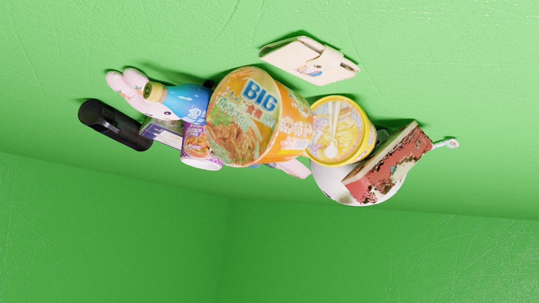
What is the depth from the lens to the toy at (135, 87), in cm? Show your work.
Opposite edges: (115, 71), (170, 120)
Real size parallel to the image plane: about 13.5 cm
Apparent size = sqrt((170 - 115)^2 + (120 - 71)^2) = 74 px
Focal length: about 390 px
Depth = focal length * real size / apparent size = 390 * 13.5 / 74 = 71.1 cm
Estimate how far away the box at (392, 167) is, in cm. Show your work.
Opposite edges: (352, 197), (423, 132)
Real size parallel to the image plane: about 17.9 cm
Apparent size = sqrt((423 - 352)^2 + (197 - 132)^2) = 96 px
Depth = focal length * real size / apparent size = 390 * 17.9 / 96 = 72.7 cm
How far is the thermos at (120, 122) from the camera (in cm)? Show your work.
Opposite edges: (80, 105), (152, 144)
Real size parallel to the image plane: about 20.1 cm
Apparent size = sqrt((152 - 80)^2 + (144 - 105)^2) = 82 px
Depth = focal length * real size / apparent size = 390 * 20.1 / 82 = 95.6 cm
